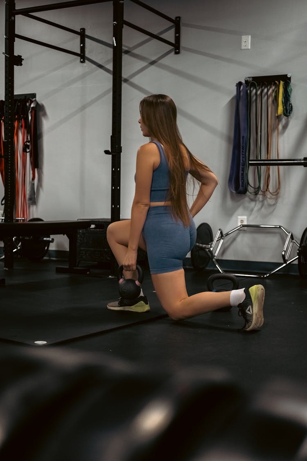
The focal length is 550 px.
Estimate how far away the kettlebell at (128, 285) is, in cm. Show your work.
Edges: (137, 265), (136, 298)
True span ≈ 18.3 cm
Apparent span = sqrt((137 - 136)^2 + (298 - 265)^2) = 33 px
Distance from the camera = focal length * true span / apparent span = 550 * 18.3 / 33 = 305.0 cm
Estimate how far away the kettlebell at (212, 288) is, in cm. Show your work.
Edges: (222, 273), (222, 312)
True span ≈ 22.3 cm
Apparent span = 312 - 273 = 39 px
Distance from the camera = focal length * true span / apparent span = 550 * 22.3 / 39 = 314.5 cm
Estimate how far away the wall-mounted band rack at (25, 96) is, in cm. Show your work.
Edges: (14, 96), (36, 96)
True span ≈ 26.0 cm
Apparent span = 36 - 14 = 22 px
Distance from the camera = focal length * true span / apparent span = 550 * 26.0 / 22 = 650.0 cm
